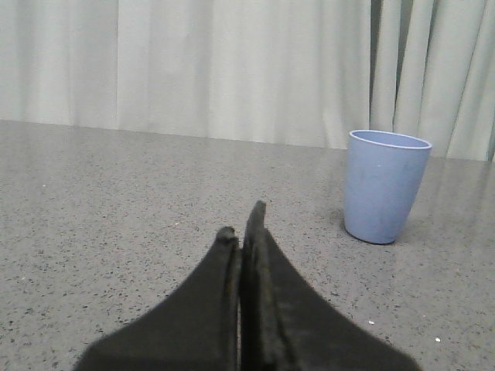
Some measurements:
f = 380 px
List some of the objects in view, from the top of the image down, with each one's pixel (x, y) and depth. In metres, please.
- white curtain: [312, 73]; 0.758 m
- blue plastic cup: [385, 171]; 0.356 m

